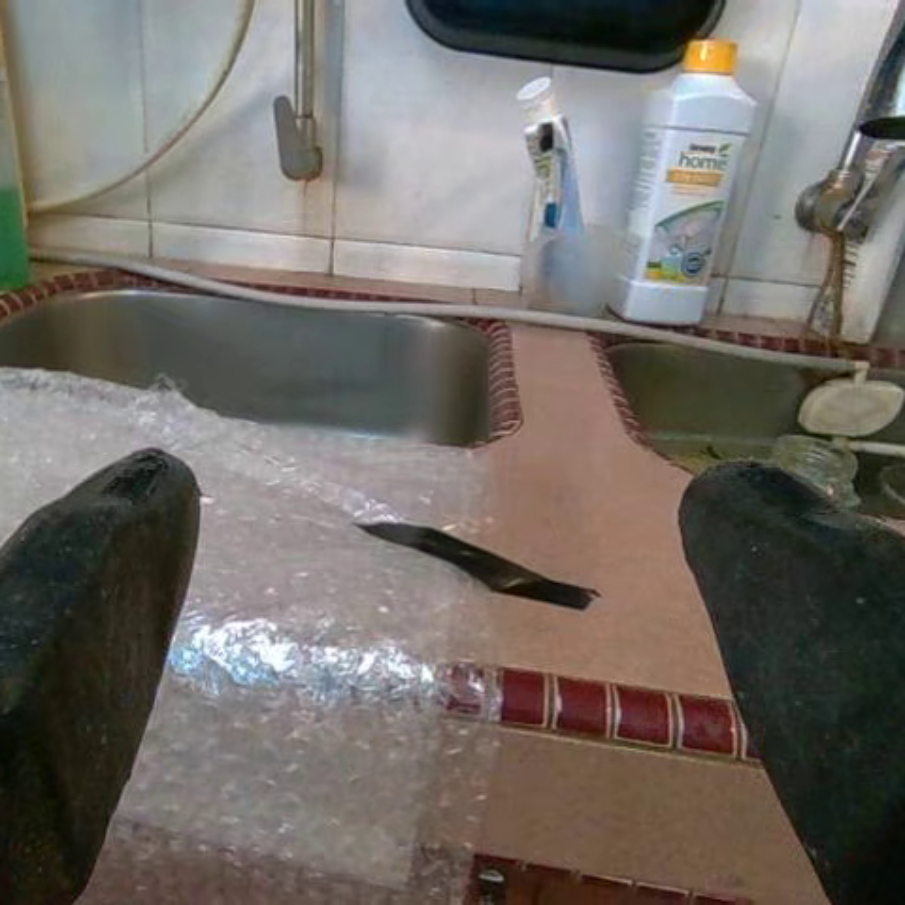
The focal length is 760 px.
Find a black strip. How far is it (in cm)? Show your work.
Position in the image: (477, 562)
Edge pixels: (370, 522), (587, 608)
Size in the image = sqrt((587 - 370)**2 + (608 - 522)**2) = 233 px
True size ~ 8.9 cm
Distance from the camera = focal length * true size / size in the image = 760 * 8.9 / 233 = 29.0 cm
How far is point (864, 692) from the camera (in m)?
0.067
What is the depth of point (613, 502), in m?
0.367
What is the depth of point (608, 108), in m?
0.674
